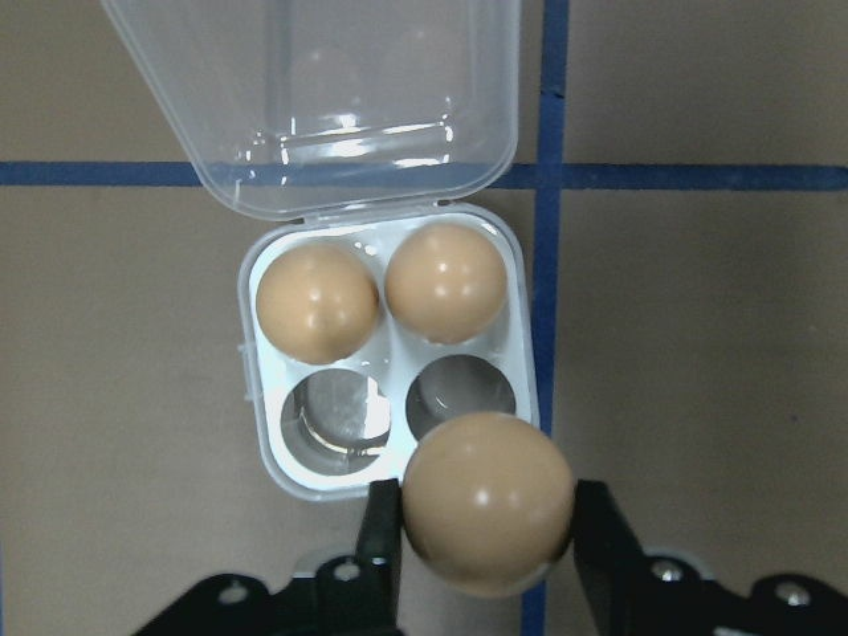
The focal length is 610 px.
(1) Hey, how wide's the brown egg at (316,297)?
A) 10.5 centimetres B) 6.4 centimetres C) 4.0 centimetres D) 17.1 centimetres
Solution: C)
